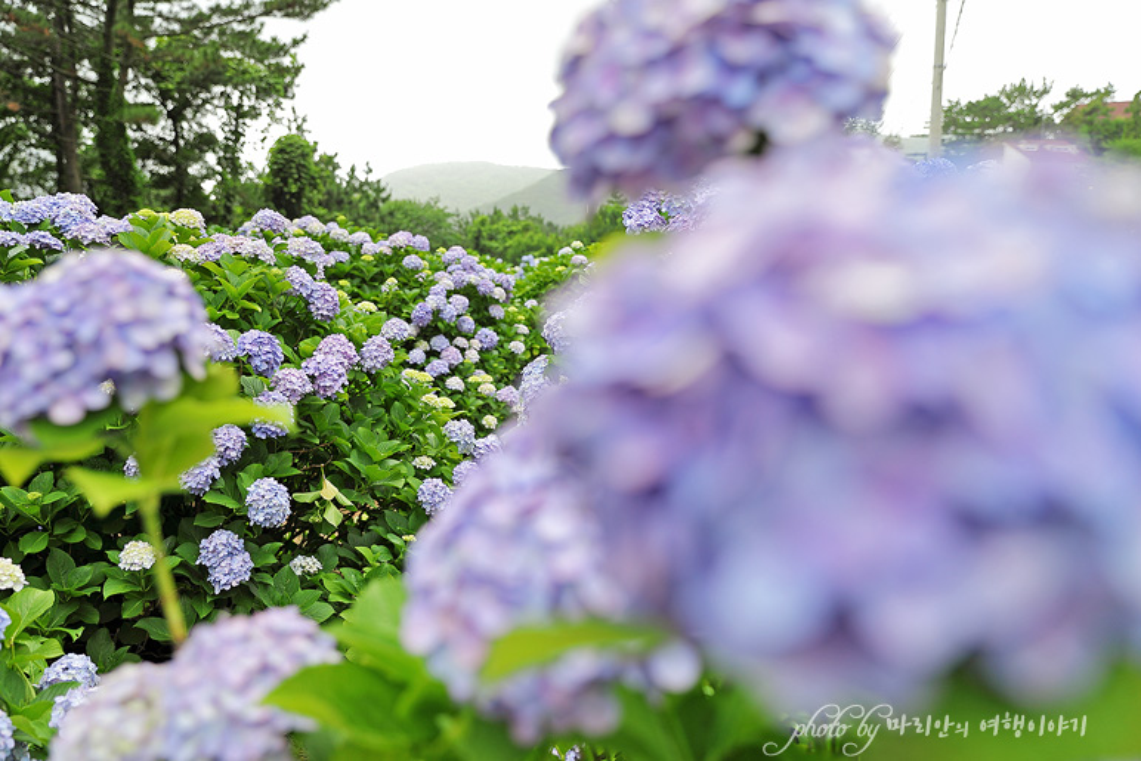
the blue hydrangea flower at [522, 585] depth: 53.8 cm.
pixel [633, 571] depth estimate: 43.5 cm.
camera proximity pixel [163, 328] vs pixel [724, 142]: Pixel [724, 142].
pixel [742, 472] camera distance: 40.4 cm.
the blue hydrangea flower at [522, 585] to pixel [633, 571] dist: 12.0 cm.
